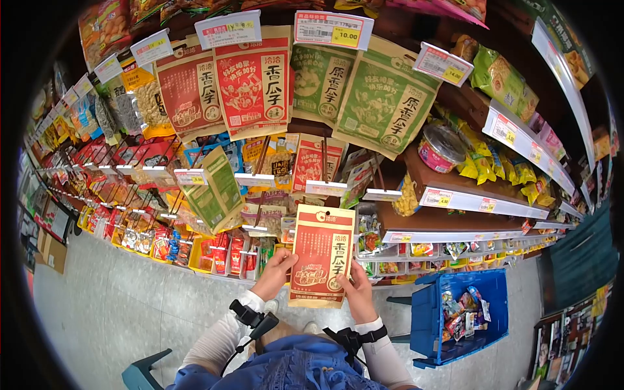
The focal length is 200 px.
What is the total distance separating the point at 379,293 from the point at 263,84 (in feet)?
4.575

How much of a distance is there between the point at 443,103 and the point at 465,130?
10.2cm

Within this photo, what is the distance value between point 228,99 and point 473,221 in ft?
2.811

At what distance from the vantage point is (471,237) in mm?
569

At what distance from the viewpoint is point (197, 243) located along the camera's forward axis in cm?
109.2

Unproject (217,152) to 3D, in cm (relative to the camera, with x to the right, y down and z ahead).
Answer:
(-26.2, -12.3, 44.7)

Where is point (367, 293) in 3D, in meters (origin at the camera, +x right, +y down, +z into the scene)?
(0.098, 0.196, 0.384)

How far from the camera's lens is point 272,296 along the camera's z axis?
1.168ft

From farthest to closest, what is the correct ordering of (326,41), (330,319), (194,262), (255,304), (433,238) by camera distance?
1. (330,319)
2. (194,262)
3. (433,238)
4. (255,304)
5. (326,41)

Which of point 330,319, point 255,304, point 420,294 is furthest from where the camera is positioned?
point 330,319

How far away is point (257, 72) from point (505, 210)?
70.7 cm

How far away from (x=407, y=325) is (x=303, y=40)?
1.609 metres

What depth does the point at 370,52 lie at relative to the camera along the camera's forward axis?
0.906 ft

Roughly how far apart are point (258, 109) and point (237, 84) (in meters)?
0.069

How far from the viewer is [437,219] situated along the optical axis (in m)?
0.577

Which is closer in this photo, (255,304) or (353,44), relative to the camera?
(353,44)

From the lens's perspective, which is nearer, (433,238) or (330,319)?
(433,238)

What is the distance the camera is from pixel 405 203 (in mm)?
512

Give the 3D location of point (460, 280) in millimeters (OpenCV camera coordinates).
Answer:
(840, 478, 916)

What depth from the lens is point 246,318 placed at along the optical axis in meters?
0.310

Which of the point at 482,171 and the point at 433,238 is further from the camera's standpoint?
the point at 433,238

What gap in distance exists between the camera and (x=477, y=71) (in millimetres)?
201

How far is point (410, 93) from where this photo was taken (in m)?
0.303
